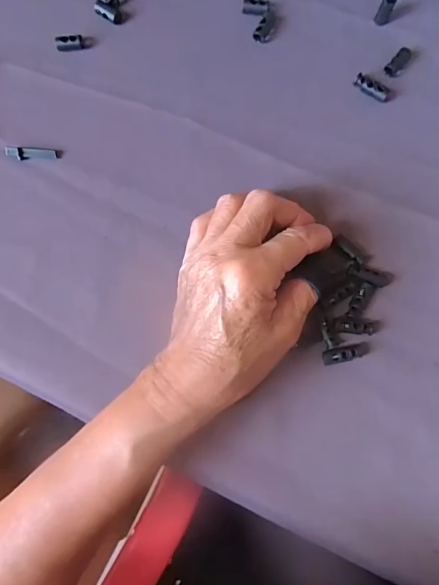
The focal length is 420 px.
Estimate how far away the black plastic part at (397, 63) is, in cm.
28.4
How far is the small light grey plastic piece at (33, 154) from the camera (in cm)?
29.7
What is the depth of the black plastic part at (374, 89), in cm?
28.2
